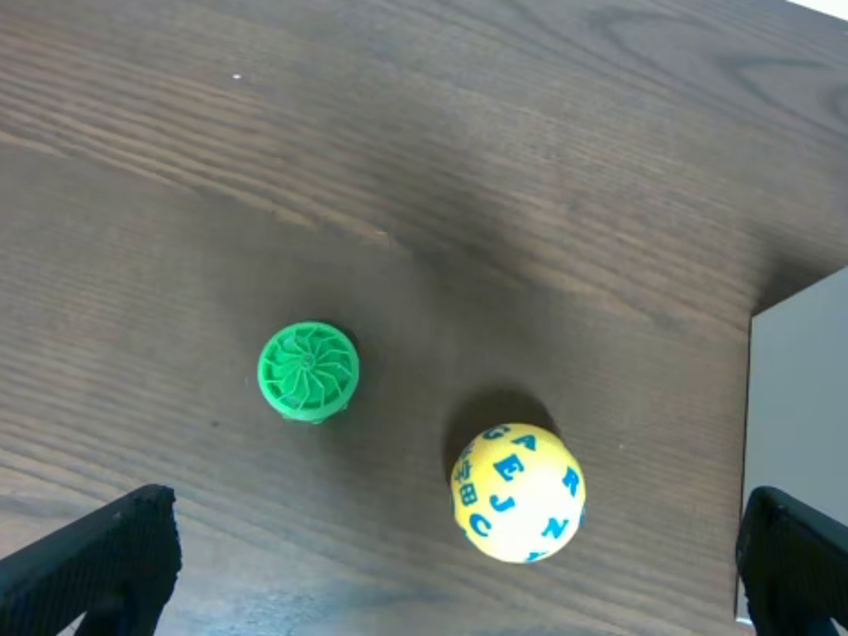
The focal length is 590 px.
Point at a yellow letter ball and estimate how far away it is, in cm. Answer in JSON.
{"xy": [520, 491], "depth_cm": 26.3}
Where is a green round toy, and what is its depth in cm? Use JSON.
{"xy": [307, 372], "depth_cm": 30.3}
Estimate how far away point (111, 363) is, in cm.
31.4
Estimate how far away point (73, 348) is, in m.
0.314
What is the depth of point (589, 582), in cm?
31.5
